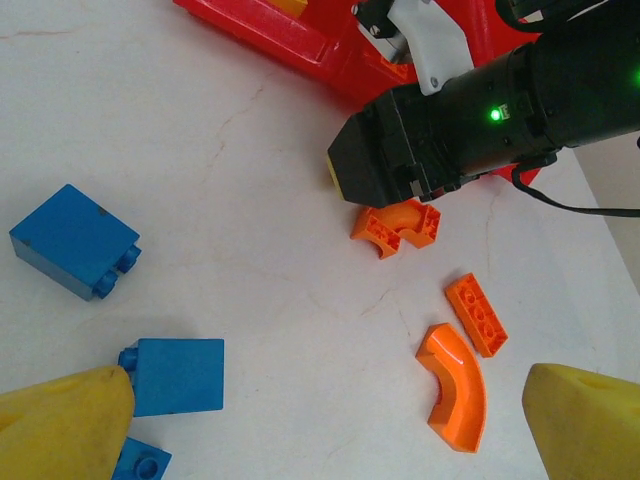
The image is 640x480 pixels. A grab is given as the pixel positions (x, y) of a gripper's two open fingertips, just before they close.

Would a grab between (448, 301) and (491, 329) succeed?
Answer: No

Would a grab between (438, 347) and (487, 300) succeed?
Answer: No

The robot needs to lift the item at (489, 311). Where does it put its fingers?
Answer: [[434, 289], [502, 351]]

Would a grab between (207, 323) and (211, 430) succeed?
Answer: Yes

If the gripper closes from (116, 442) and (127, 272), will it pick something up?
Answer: No

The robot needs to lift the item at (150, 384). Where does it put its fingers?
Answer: [[162, 438], [169, 322]]

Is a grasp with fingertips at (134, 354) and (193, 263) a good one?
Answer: No

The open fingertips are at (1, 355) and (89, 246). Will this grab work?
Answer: No

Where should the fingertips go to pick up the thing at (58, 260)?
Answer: [[37, 299], [120, 214]]

